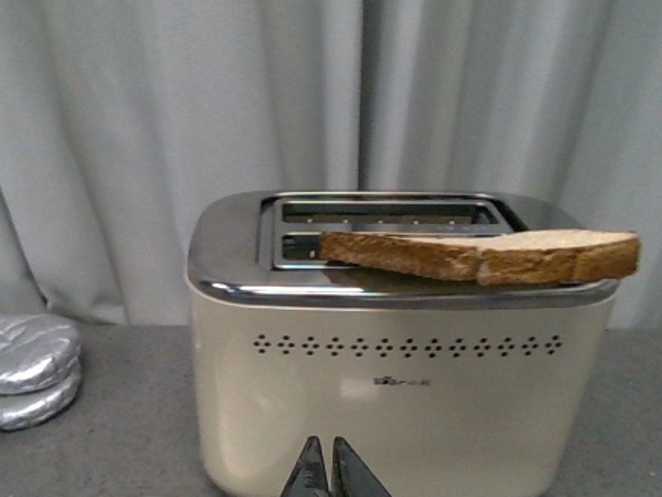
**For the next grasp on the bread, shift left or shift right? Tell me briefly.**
That's right.

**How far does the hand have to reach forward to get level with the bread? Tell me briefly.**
The bread is 152 millimetres ahead.

